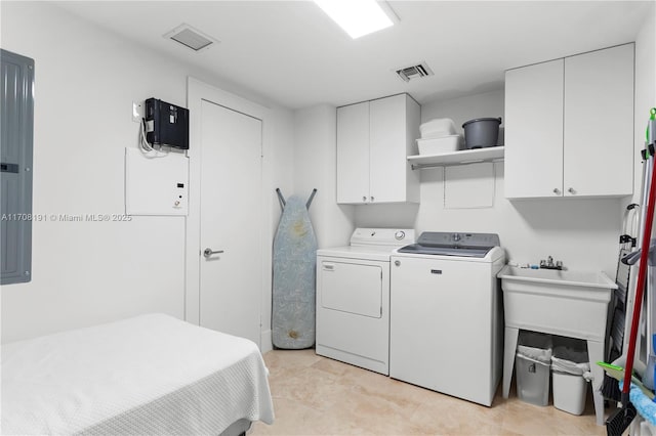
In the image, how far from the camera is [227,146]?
288 centimetres

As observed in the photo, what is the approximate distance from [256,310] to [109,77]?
7.06ft

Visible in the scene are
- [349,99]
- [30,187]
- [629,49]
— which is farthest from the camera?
[349,99]

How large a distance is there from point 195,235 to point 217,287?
48cm

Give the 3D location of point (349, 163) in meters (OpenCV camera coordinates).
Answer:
(0.21, -0.55, 3.44)

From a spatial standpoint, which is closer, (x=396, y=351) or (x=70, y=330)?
(x=70, y=330)

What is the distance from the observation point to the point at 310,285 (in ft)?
10.8

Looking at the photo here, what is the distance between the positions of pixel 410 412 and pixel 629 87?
2551 millimetres

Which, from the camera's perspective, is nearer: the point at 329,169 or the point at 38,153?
the point at 38,153

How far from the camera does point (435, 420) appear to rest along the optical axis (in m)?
2.19

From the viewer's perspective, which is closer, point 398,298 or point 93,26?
point 93,26

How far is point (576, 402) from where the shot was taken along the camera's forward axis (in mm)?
2221

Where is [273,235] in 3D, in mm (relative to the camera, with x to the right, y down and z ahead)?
(-542, 177, 3367)

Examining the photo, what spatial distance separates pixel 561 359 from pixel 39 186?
3.39 meters

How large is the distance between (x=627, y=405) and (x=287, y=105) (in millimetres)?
3304

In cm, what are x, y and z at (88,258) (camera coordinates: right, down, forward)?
(-142, 24, 202)

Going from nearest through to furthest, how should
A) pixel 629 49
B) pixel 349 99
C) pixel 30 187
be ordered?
1. pixel 30 187
2. pixel 629 49
3. pixel 349 99

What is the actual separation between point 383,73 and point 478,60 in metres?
0.69

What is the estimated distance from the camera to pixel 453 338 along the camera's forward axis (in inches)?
97.3

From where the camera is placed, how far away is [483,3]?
184 cm

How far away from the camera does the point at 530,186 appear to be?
2.49m

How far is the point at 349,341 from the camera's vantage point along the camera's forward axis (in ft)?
9.91

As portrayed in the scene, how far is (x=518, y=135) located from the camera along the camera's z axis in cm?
254
